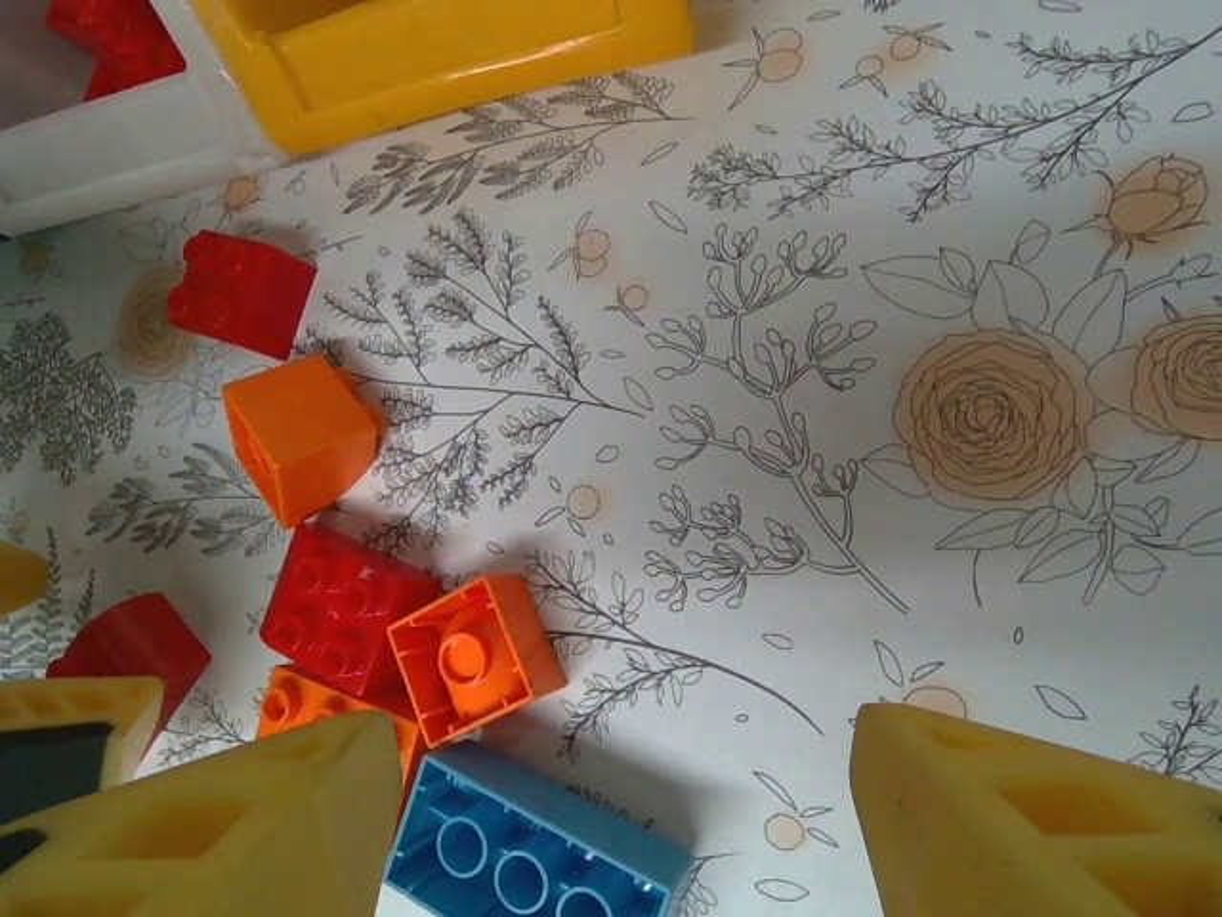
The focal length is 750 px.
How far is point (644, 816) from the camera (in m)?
0.18
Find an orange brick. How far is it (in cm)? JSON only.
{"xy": [294, 702], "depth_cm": 18.9}
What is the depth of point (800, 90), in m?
0.19
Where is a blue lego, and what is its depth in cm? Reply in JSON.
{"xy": [499, 841], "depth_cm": 16.7}
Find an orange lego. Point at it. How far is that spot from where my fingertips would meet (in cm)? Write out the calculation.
Where the fingertips would meet: pixel (626, 742), depth: about 9.3 cm
Orange lego: pixel (472, 654), depth: about 18.1 cm
Ahead = object depth - fingertip depth = 18.1 - 9.3 = 8.8 cm
Right of the fingertips: about -3.6 cm
Down from the fingertips: about 1.2 cm
Distance = sqrt(ahead^2 + right^2 + down^2) = sqrt(8.8^2 + (-3.6)^2 + 1.2^2) = 9.6 cm
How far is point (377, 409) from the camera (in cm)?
21.9
